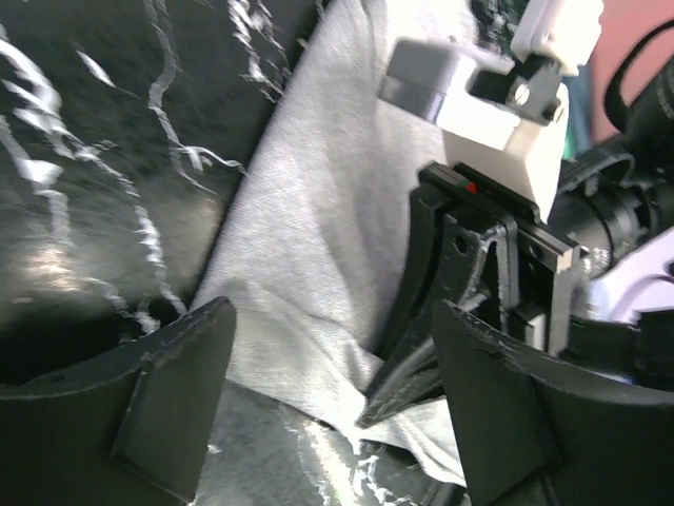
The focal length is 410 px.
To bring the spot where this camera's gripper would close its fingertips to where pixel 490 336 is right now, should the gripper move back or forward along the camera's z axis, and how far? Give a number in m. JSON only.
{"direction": "back", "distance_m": 0.042}

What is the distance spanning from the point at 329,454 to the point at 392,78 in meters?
0.18

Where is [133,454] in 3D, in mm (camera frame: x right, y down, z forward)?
(-40, 38, 78)

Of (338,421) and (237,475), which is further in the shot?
(338,421)

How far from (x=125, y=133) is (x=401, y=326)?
0.14 m

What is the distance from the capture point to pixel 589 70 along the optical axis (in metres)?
0.43

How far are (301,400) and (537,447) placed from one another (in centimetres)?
12.8

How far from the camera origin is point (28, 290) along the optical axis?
0.396 ft

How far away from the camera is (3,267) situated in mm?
116

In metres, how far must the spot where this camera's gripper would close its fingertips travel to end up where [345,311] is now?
0.06

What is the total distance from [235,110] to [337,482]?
0.623 feet

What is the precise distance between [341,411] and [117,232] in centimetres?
12.9

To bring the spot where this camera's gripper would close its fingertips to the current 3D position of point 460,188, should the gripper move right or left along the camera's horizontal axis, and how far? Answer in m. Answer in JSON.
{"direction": "right", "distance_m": 0.053}

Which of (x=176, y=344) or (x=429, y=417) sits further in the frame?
(x=429, y=417)

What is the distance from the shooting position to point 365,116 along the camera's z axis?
228mm

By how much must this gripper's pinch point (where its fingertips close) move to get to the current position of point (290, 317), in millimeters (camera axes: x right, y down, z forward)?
(-19, 8, 33)

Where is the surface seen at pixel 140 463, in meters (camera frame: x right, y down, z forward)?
(-0.040, 0.041, 0.081)

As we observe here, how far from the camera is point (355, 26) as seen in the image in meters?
0.21

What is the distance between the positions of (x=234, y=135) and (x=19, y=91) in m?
0.07

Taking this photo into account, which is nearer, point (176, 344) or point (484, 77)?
point (176, 344)

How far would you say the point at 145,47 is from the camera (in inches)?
5.79

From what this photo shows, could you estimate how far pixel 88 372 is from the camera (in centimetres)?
8.0

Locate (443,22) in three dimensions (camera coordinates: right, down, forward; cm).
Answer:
(7.2, -16.0, 27.8)

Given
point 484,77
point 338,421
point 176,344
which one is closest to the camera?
point 176,344

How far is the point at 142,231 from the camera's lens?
0.475ft

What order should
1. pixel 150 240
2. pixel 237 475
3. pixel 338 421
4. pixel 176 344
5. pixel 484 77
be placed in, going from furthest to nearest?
pixel 338 421, pixel 237 475, pixel 150 240, pixel 484 77, pixel 176 344

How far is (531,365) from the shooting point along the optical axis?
0.09 metres
